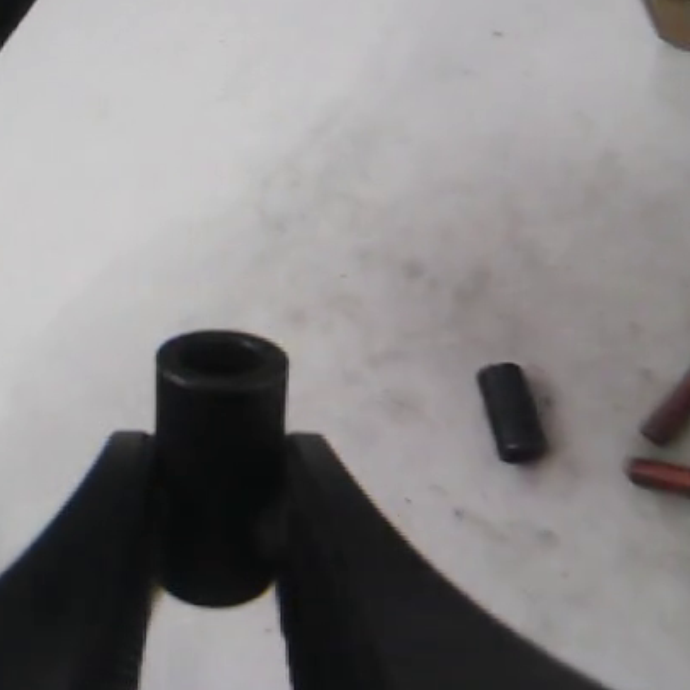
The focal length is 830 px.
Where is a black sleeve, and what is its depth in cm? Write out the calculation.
Pixel: (221, 400)
Edges: (215, 607), (222, 330)
Apparent span = sqrt((222 - 215)^2 + (607 - 330)^2) = 277 px
Real span: about 3.6 cm
Depth = focal length * real span / apparent span = 830 * 3.6 / 277 = 10.8 cm
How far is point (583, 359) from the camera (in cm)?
31.7
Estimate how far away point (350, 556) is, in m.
0.084
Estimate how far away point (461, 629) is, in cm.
7.1
